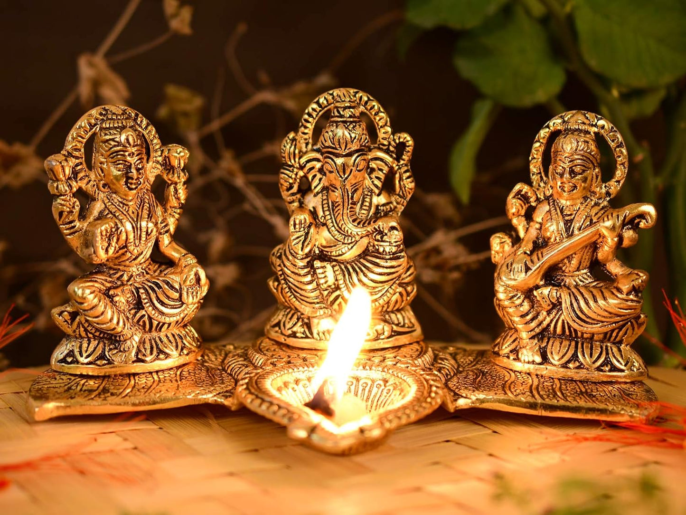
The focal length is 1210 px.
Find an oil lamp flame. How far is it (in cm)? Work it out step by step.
Position in the image: (344, 344)
Endpoints: (326, 399), (365, 290)
Apparent size = √((365 − 326)² + (399 − 290)²) = 116 px
Physical size ≈ 3.6 cm
Distance = focal length × physical size / apparent size = 1210 × 3.6 / 116 = 37.6 cm
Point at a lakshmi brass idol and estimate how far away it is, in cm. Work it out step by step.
Position in the image: (121, 250)
Endpoints: (113, 106), (134, 371)
Apparent size = √((134 − 113)² + (371 − 106)²) = 266 px
Physical size ≈ 9.1 cm
Distance = focal length × physical size / apparent size = 1210 × 9.1 / 266 = 41.4 cm
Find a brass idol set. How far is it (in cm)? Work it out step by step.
Position in the image: (346, 285)
Endpoints: (77, 280), (639, 294)
Apparent size = √((639 − 77)² + (294 − 280)²) = 562 px
Physical size ≈ 19.3 cm
Distance = focal length × physical size / apparent size = 1210 × 19.3 / 562 = 41.6 cm
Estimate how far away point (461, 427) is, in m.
0.394
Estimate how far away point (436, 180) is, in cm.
54.8
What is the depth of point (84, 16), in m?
0.508
